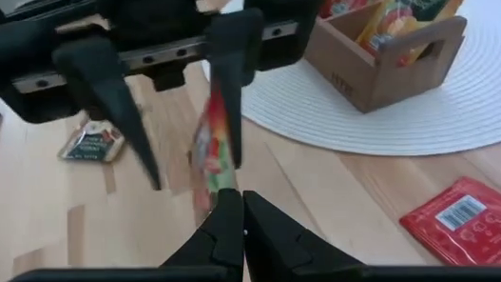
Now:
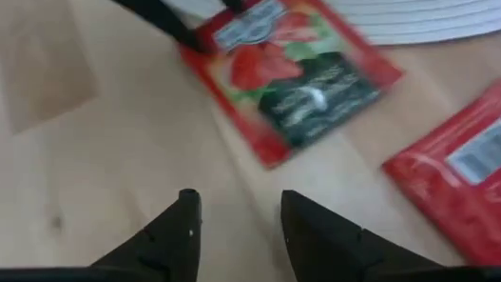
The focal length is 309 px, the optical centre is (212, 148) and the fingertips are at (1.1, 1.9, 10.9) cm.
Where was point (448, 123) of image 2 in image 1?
[434, 198]
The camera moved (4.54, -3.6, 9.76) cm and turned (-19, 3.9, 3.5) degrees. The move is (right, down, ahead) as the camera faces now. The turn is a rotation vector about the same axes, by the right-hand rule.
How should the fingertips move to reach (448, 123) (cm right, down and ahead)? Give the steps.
In image 1: (434, 198)
Lens distortion: small
Corrected for the turn = (434, 198) rotated by (19, -3.9, -3.5) degrees = (405, 82)
Disparity in x = 405 - 448 = -43 px
Pixels from centre = 405 - 212 = 193 px
Depth = (focal length * move right - pixels from centre * move ahead) / disparity = (309 * 4.54 - 193 * 9.76) / (-43) = (1402.86 - 1883.68) / (-43) = -480.82 / (-43) = 11.2 cm
Right of the camera = (x - centre x) * depth / focal length = (448 - 212) * 11.2 / 309 = 8.6 cm
Down from the camera = (y - centre y) * depth / focal length = (123 - 148) * 11.2 / 309 = -0.9 cm
From the fingertips = (right, down, depth) - fingertips = (8.6, -0.9, 11.2) - (1.1, 1.9, 10.9) = (7.5, -2.8, 0.3) cm
Between the fingers? no
